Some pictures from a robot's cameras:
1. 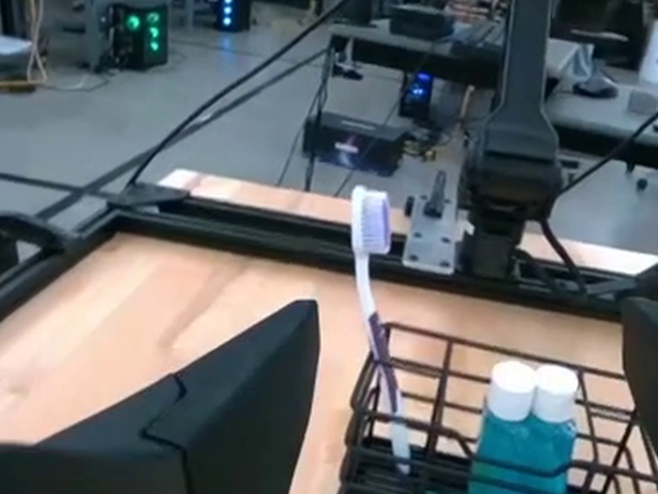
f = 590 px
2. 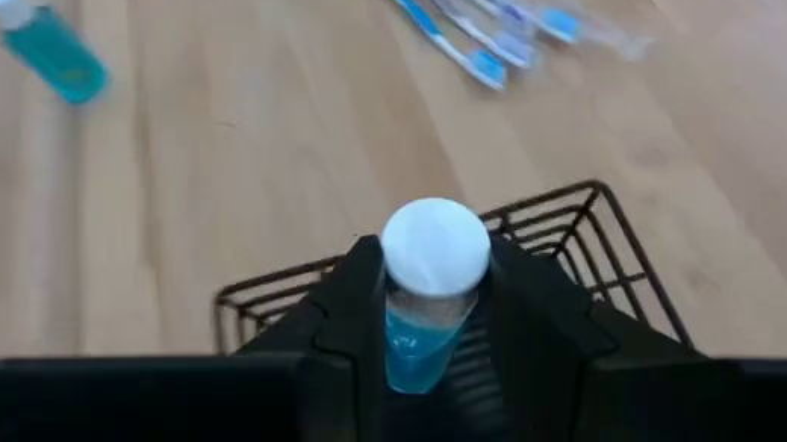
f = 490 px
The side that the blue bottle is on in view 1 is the right.
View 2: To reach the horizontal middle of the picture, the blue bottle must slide right.
